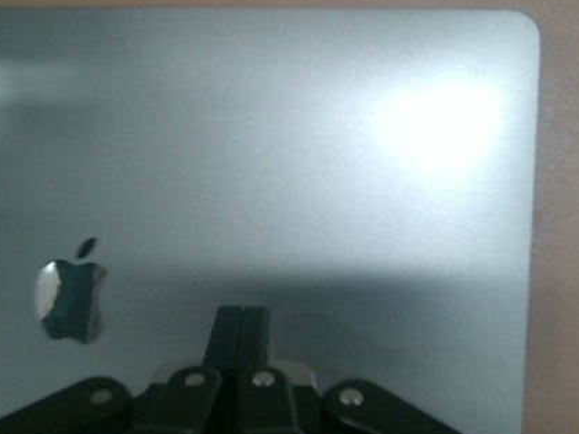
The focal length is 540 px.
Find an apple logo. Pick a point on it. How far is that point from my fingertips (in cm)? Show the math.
Where the fingertips would meet: at (246, 342), depth ~ 16.4 cm
Apple logo: at (67, 304), depth ~ 19.0 cm
Ahead = object depth - fingertip depth = 19.0 - 16.4 = 2.6 cm
Right of the fingertips ~ -6.6 cm
Down from the fingertips ~ -0.4 cm
Distance = sqrt(ahead**2 + right**2 + down**2) = sqrt(2.6**2 + (-6.6)**2 + (-0.4)**2) = 7.1 cm
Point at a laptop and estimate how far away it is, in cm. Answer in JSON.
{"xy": [322, 166], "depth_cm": 17.8}
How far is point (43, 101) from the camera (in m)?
0.202
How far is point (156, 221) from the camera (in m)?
0.188
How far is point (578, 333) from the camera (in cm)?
16.6
